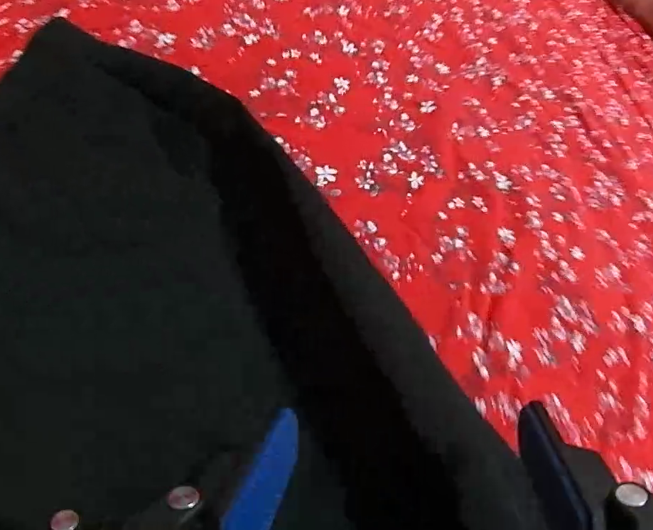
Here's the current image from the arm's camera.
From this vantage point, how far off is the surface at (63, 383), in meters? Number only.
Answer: 0.125
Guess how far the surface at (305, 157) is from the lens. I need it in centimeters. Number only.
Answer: 20.9
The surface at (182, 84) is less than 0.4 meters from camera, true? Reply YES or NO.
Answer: YES
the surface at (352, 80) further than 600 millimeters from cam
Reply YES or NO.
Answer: NO
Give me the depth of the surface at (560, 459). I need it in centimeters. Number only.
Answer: 7.3
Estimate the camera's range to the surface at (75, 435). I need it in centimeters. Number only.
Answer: 11.9
